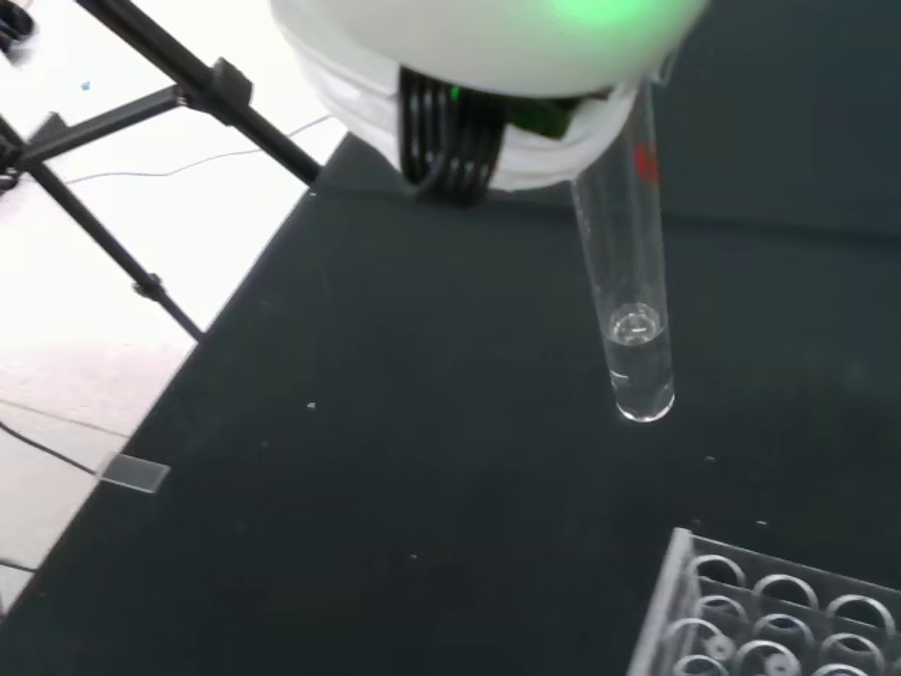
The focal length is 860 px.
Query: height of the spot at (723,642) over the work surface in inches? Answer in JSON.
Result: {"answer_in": 0.9}
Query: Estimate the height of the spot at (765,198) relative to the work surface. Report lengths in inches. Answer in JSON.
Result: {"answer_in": 0.0}
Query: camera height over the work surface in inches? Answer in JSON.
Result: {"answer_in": 14.8}
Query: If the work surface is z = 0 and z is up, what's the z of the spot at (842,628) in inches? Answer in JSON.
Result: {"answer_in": 1.9}
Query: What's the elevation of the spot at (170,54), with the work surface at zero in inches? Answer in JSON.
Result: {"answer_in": 4.3}
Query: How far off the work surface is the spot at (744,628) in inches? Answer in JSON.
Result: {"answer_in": 1.2}
